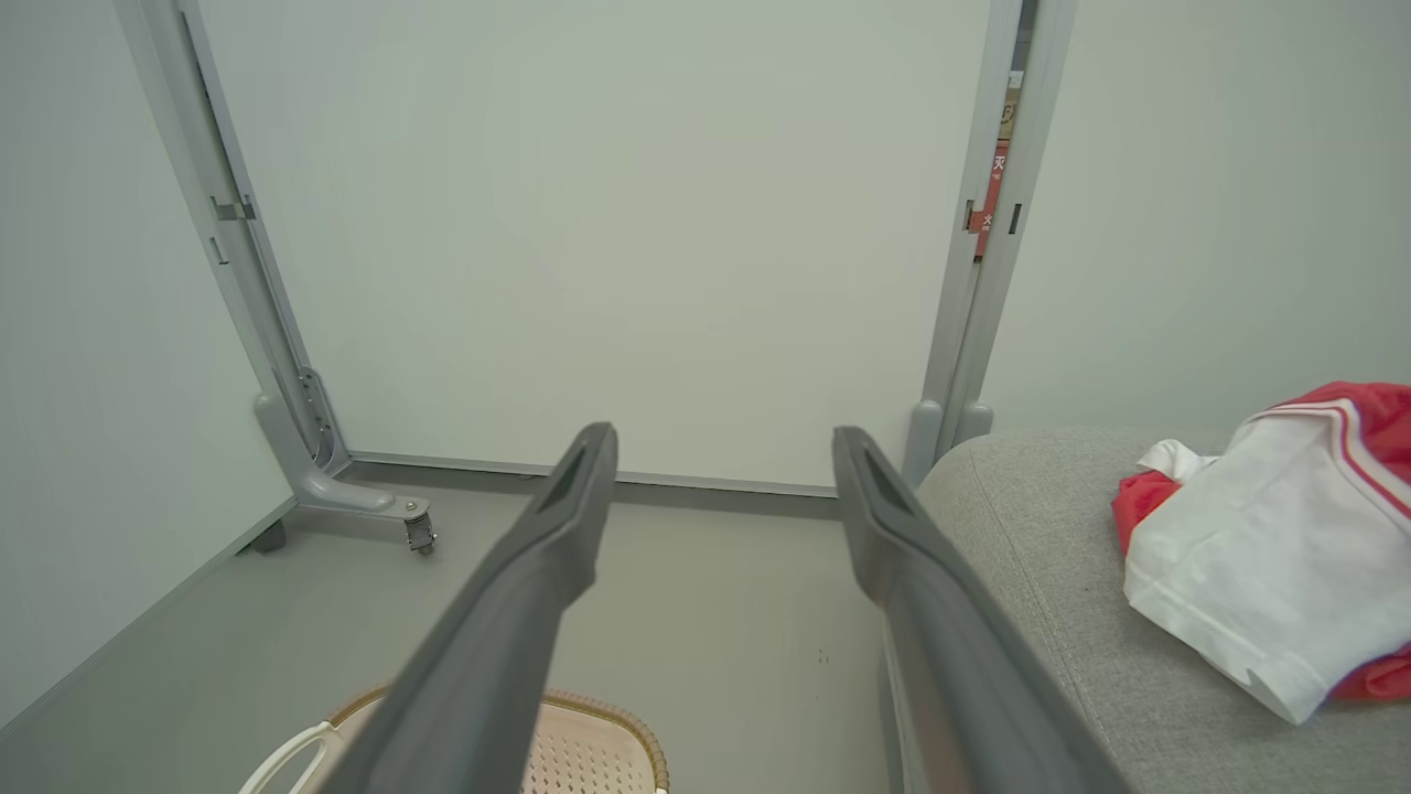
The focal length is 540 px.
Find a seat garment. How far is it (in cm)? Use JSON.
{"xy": [1268, 561], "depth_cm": 23.6}
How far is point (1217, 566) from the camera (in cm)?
24.6
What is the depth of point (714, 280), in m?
0.716
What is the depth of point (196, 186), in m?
0.637
